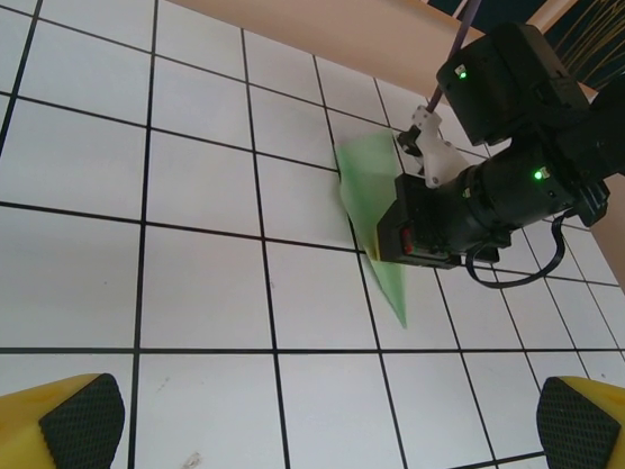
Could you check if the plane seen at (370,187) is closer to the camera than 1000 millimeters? Yes
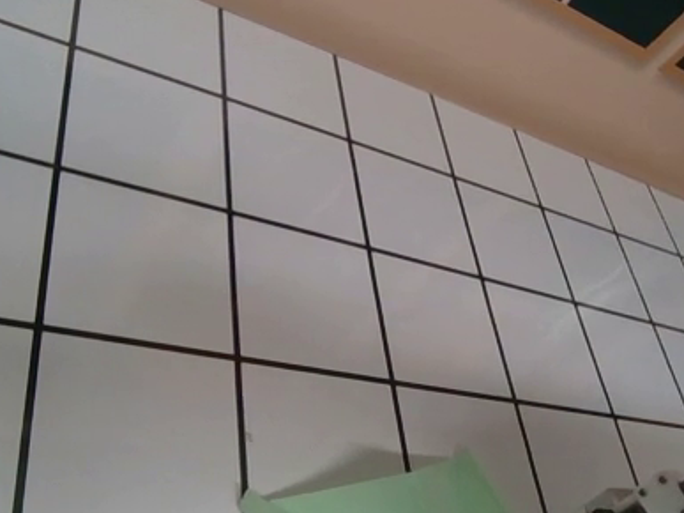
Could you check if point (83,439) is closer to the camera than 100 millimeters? No
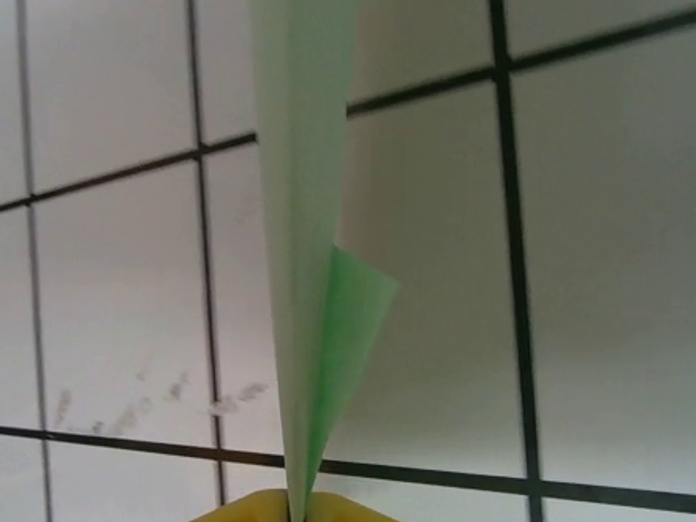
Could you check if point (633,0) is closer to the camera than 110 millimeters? No
